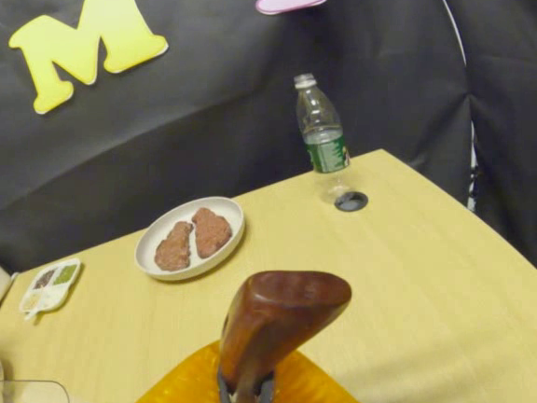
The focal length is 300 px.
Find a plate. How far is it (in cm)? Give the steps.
Location: (190, 242)
Endpoints: (137, 266), (243, 213)
Span in the image = sqrt((243 - 137)**2 + (266 - 213)**2) = 119 px
Actual span ~ 20.5 cm
Depth = focal length * actual span / span in the image = 300 * 20.5 / 119 = 51.7 cm
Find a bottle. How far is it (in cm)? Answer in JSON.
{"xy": [321, 129], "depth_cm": 38.9}
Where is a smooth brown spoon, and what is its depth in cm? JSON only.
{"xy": [275, 320], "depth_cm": 7.5}
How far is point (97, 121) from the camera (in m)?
0.597
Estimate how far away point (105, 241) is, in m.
0.731
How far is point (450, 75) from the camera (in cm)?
56.0
